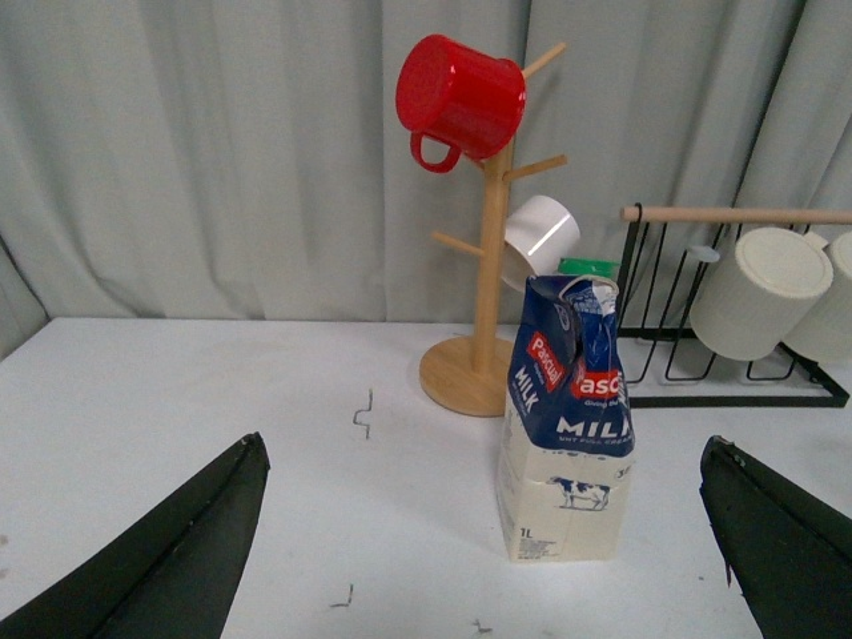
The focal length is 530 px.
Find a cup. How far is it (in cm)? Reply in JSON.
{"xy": [459, 96], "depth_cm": 34.8}
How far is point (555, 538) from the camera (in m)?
0.352
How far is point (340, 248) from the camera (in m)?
0.564
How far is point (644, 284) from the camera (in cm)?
57.5
